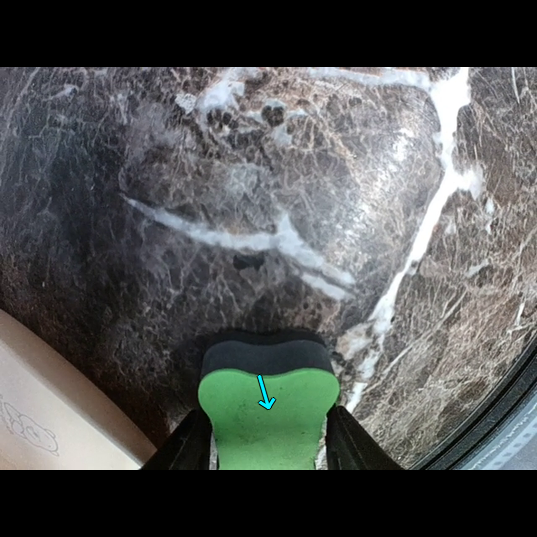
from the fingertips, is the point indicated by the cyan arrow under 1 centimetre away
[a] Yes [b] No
b
